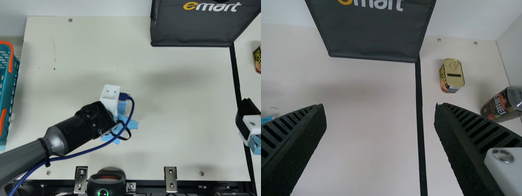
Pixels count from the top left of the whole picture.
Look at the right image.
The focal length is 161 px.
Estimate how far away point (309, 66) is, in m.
0.508
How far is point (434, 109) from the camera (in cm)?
47.5
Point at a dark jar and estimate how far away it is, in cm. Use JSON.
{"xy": [505, 104], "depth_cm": 38.2}
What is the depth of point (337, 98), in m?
0.468
